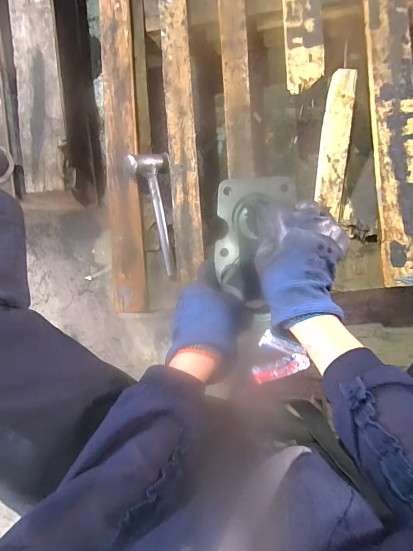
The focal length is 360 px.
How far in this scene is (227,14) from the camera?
593mm

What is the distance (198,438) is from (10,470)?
167 millimetres

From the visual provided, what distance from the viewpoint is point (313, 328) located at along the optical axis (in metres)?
0.37

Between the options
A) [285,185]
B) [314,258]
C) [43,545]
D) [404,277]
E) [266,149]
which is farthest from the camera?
[266,149]

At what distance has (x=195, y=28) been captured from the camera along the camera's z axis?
71.5cm

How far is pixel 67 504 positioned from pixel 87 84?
748mm

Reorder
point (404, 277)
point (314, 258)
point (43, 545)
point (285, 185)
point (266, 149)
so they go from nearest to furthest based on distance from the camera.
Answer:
point (43, 545) < point (314, 258) < point (285, 185) < point (404, 277) < point (266, 149)

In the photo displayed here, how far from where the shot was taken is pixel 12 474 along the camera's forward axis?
310 mm

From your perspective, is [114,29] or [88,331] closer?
[114,29]

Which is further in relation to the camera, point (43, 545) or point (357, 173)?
point (357, 173)

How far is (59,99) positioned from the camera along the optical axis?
0.63 metres

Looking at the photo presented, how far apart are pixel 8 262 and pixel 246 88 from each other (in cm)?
44.9

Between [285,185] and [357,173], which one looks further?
[357,173]

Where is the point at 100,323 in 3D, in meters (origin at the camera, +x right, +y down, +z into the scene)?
(-0.216, 0.098, 0.727)

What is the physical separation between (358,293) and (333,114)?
33.6cm

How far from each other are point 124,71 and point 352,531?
2.163 ft

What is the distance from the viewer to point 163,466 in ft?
1.02

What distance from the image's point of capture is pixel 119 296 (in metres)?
0.59

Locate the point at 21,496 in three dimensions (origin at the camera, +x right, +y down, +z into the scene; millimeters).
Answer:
(-164, 195, 313)

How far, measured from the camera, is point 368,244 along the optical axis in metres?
0.58

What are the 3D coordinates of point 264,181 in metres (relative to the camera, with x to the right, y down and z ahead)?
(0.073, -0.120, 0.459)

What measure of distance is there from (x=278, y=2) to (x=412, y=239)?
0.45 metres

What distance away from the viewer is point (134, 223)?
591 mm
